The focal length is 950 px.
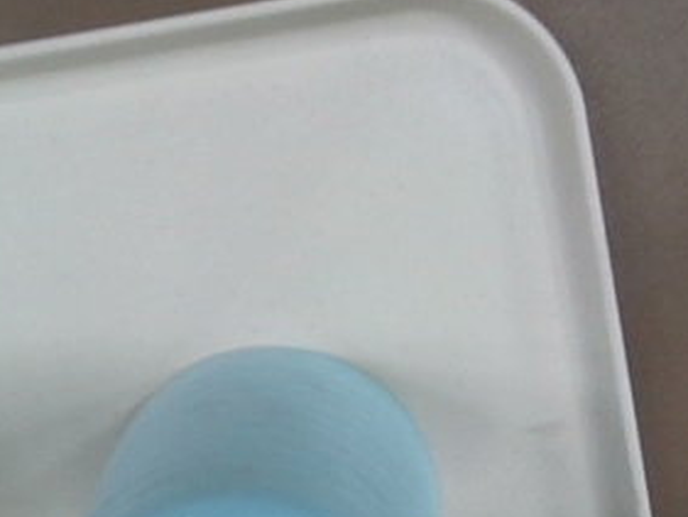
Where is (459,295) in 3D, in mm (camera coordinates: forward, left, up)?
(212, -26, -8)

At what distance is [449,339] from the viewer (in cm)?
21.3

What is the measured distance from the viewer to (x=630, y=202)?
0.703ft

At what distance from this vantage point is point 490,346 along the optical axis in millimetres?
213

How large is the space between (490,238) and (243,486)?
0.095 meters

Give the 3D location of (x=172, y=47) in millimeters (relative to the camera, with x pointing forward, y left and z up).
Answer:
(210, 38, 46)

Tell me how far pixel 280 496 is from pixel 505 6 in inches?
4.63

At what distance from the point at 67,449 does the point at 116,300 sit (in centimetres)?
3.5

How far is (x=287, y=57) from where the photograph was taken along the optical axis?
210mm

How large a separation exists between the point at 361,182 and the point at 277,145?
20 millimetres

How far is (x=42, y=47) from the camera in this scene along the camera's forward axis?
20.3cm

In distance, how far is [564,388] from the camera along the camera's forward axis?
0.214 metres

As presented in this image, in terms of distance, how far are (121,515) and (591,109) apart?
5.31 inches

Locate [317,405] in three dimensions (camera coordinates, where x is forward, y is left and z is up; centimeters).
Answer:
(18.5, 0.5, -2.8)

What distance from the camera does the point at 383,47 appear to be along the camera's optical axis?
0.209 metres

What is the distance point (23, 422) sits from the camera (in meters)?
0.213

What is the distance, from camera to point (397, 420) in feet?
0.688

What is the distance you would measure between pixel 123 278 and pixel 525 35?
0.338ft
